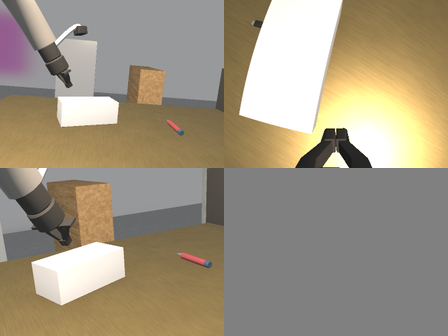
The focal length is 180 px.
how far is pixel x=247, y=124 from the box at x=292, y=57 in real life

15.8 cm.

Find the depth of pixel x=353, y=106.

29.0 cm.

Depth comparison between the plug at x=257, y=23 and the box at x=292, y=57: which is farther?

The plug.

